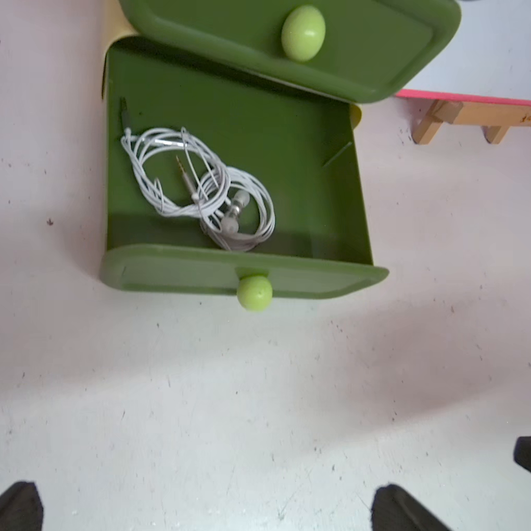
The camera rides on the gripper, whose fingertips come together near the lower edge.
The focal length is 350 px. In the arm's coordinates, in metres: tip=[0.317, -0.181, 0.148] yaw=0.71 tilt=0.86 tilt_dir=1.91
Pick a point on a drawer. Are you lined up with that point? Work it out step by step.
Drawer: pixel (384, 37)
Where the gripper would land if it went straight down: (129, 461)
Error right in the picture ≈ 0.113 m
Error up in the picture ≈ 0.226 m
Picture right, in the arm's axes = (cos(yaw), sin(yaw)) = (cos(0.71), sin(0.71)) = (0.758, 0.652)
Picture up, in the arm's axes = (-sin(yaw), cos(yaw)) = (-0.652, 0.758)
Move = error right × picture right + error up × picture up = 0.113 × (0.758, 0.652) + 0.226 × (-0.652, 0.758) = (-0.062, 0.245) m
New position = tip + move = (0.317, -0.181) + (-0.062, 0.245) = (0.255, 0.064) m
Length of the move = √((-0.062)² + 0.245²) = 0.253 m
Lined up (within 0.02 m)? 0.253 ≥ 0.02, so no
